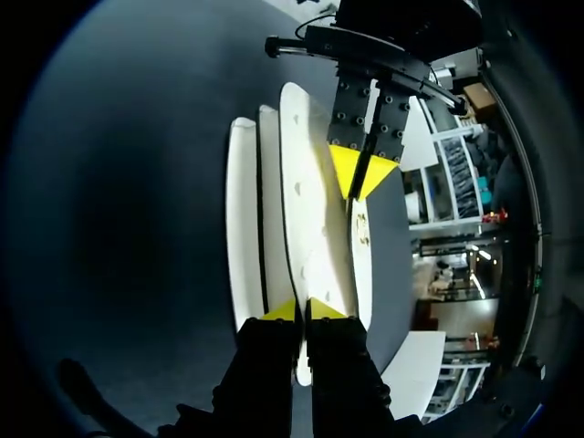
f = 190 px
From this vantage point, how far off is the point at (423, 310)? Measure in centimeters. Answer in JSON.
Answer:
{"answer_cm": 336}
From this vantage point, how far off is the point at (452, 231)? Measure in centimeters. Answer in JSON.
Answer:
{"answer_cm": 203}
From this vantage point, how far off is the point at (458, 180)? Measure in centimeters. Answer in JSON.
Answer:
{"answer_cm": 178}
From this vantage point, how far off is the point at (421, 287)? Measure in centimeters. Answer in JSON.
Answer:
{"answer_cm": 350}
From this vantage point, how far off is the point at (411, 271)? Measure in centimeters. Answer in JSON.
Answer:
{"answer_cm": 57}
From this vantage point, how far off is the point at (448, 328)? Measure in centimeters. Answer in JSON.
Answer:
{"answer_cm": 273}
